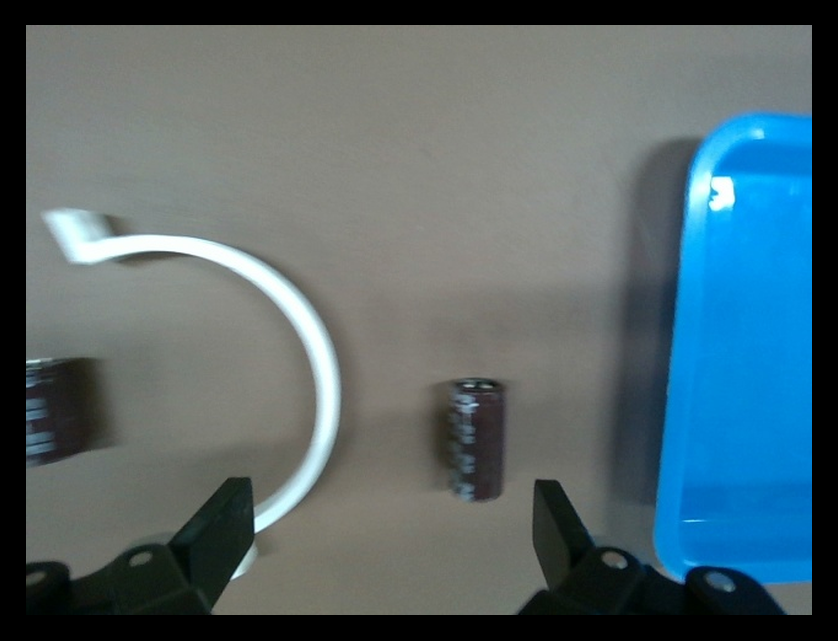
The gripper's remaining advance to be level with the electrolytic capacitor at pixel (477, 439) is 8.4 centimeters.
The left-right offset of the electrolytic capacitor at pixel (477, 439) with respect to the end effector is 3.9 centimeters to the right.
